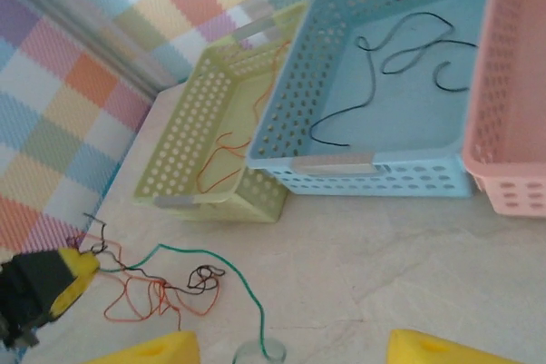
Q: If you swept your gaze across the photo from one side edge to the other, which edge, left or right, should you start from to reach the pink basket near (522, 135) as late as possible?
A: Left
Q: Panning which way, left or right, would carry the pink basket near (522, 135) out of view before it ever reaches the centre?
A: Left
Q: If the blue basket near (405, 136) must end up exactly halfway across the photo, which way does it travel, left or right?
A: Left
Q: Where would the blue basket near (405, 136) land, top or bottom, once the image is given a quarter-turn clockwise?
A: Bottom
